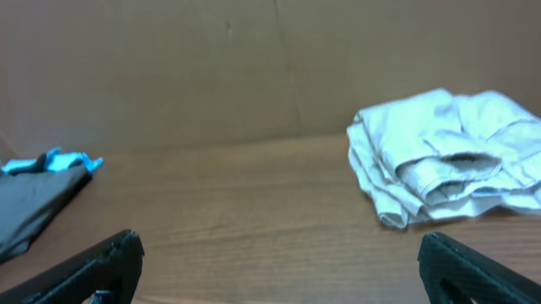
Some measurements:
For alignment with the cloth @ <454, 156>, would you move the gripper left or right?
right
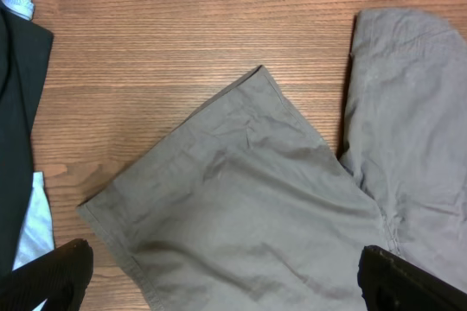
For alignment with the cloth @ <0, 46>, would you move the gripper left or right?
left
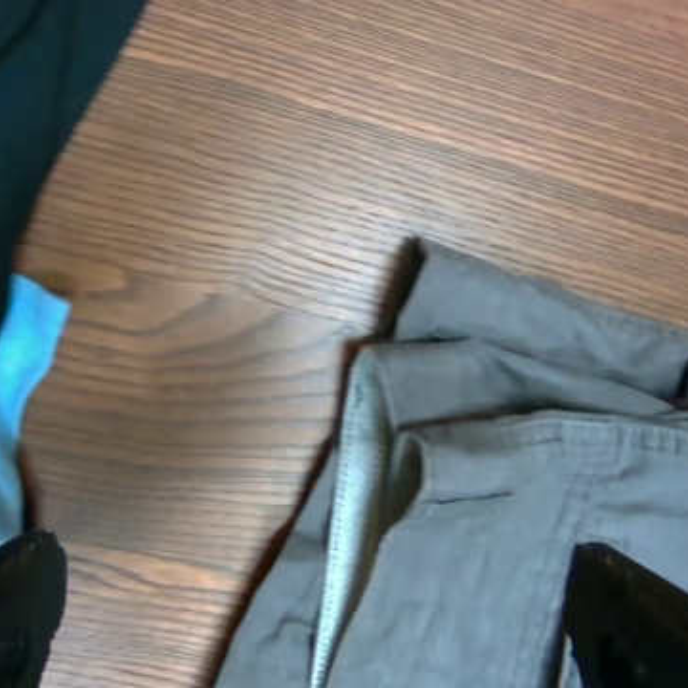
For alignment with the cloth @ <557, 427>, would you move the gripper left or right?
right
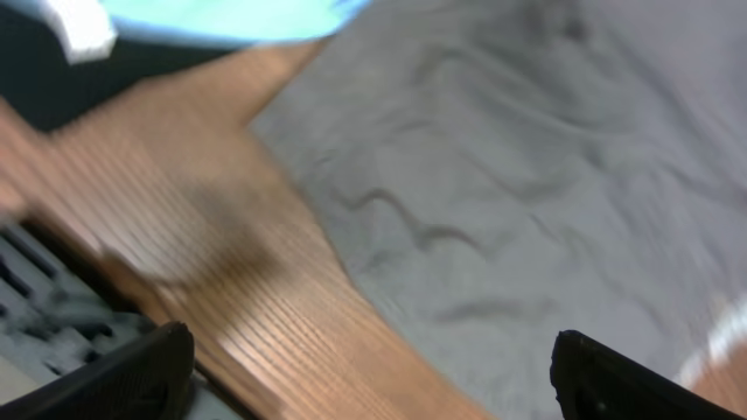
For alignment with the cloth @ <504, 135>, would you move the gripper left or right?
right
